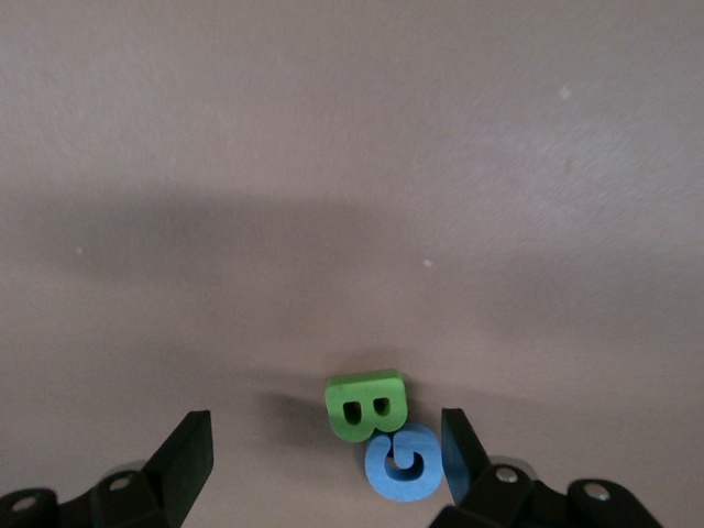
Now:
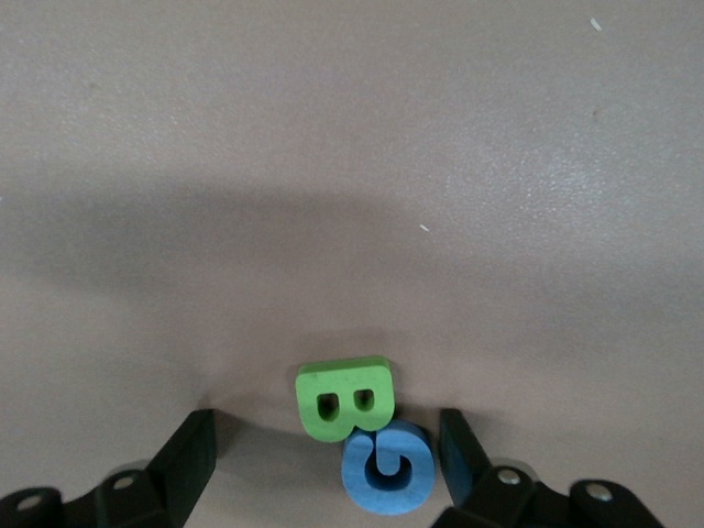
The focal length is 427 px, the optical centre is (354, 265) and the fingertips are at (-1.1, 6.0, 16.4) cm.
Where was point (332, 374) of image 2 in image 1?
[355, 386]
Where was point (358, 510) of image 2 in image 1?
[379, 496]
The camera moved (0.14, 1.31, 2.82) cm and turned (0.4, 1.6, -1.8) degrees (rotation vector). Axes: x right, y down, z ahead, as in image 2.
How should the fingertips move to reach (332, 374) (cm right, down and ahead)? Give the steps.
Match in image 1: (355, 386)
Lens distortion: small
With the camera's turn undone = (355, 386) rotated by (-0.4, -1.6, 1.8) degrees = (339, 389)
Disparity in y = 389 - 374 = 15 px
Pixels from centre = 389 - 265 = 124 px
Depth = (focal length * move down - pixels from centre * move ahead) / disparity = (427 * 1.31 - 124 * 2.82) / 15 = (559.37 - 349.68) / 15 = 209.69 / 15 = 14.0 cm
Right of the camera = (x - centre x) * depth / focal length = (332 - 354) * 14.0 / 427 = -0.7 cm
Down from the camera = (y - centre y) * depth / focal length = (374 - 265) * 14.0 / 427 = 3.6 cm
Offset = (right, down, depth) - fingertips = (-0.7, 3.6, 14.0) - (-1.1, 6.0, 16.4) = (0.4, -2.4, -2.4) cm
Between the fingers? no
